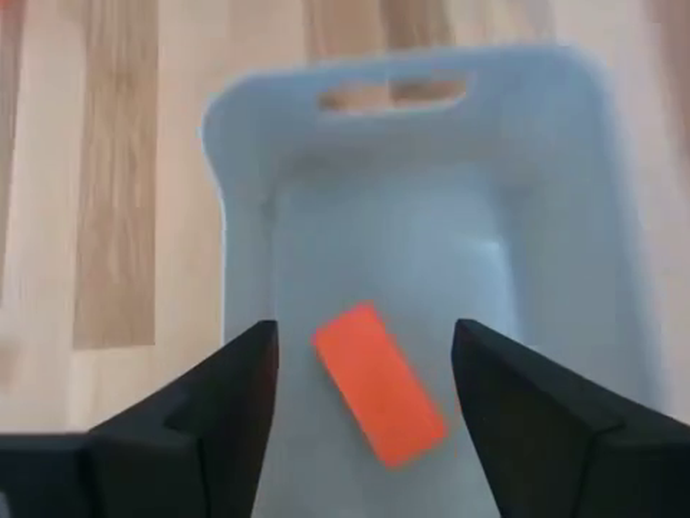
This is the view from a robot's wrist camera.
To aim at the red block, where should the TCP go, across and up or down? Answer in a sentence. Before approaching the red block, the arm must first move 1.2 cm right and 4.9 cm down.
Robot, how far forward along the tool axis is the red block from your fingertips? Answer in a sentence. The approach-axis offset between the TCP and the red block is 5.3 cm.
